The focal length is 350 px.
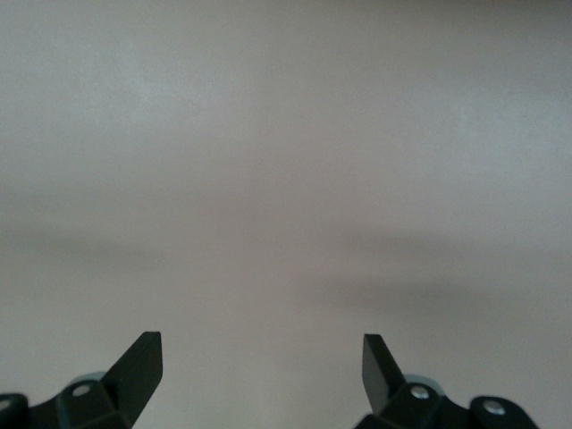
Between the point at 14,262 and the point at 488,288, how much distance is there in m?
0.753

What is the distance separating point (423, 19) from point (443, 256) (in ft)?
1.140

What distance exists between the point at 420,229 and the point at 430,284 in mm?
93

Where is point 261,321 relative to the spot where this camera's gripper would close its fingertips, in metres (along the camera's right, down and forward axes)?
(-0.033, 0.111, 0.396)

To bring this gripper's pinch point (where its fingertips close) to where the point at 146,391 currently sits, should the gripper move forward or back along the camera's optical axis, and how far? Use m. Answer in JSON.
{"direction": "back", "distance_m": 0.032}

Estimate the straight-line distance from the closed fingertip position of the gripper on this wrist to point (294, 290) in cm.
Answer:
39.2

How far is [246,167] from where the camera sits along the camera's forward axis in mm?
515

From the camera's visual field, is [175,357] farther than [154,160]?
Yes

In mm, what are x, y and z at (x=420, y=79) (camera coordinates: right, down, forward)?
(188, -195, 490)

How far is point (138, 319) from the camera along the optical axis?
559mm

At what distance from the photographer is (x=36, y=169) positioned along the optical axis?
515 millimetres

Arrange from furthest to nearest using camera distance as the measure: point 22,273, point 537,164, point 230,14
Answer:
point 22,273 → point 537,164 → point 230,14

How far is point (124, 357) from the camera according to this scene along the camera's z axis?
0.126 meters

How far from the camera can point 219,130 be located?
0.505 meters

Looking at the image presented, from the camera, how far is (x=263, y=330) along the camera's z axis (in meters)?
0.563

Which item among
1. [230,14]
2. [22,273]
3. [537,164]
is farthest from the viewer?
[22,273]

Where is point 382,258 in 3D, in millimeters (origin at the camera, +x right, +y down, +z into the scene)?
(148, 67, 540)

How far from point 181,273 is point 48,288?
8.58 inches

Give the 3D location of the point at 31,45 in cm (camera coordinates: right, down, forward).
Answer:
(-36.1, -24.0, 48.3)

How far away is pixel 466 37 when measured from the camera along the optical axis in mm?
479

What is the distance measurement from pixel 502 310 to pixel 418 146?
0.302 m

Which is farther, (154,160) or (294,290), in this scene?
(294,290)

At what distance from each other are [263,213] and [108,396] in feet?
1.382

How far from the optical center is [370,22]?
1.562 feet

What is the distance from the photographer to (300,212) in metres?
0.527

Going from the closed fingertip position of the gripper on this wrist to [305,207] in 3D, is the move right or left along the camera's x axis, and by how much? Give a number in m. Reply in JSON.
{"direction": "right", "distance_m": 0.036}

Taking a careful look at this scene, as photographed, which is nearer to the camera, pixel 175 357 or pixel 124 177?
pixel 124 177
